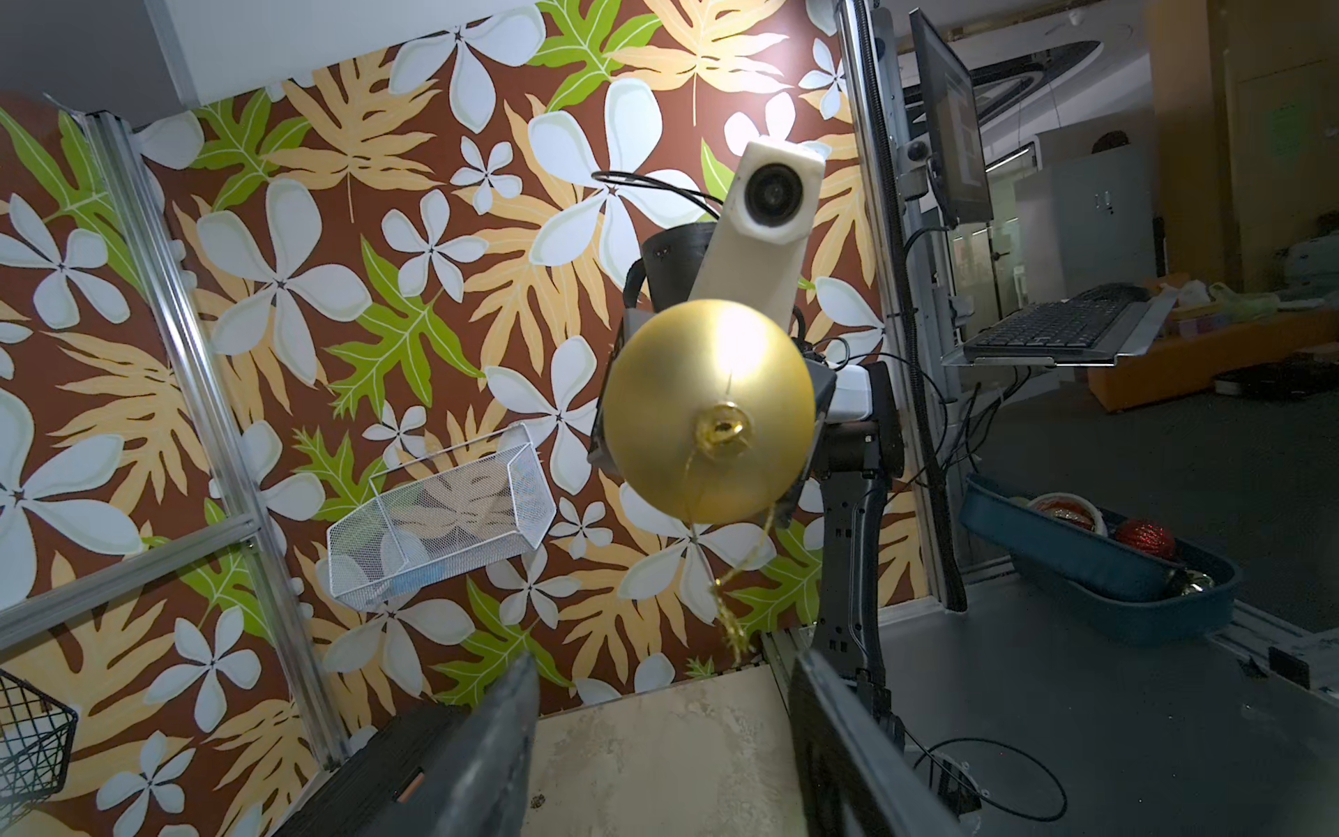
### What's the camera's distance to the gold ornament @ (708, 393), in centimetres?
10.8 cm, roughly.

### Grasp planning: width of the gold ornament @ (708, 393), in centimetres?
I'd put it at 5.3 cm.

### Length of the straight line joining the red faceted ornament @ (1146, 536) and the gold ornament @ (708, 393), in centimetres?
About 78.0 cm.

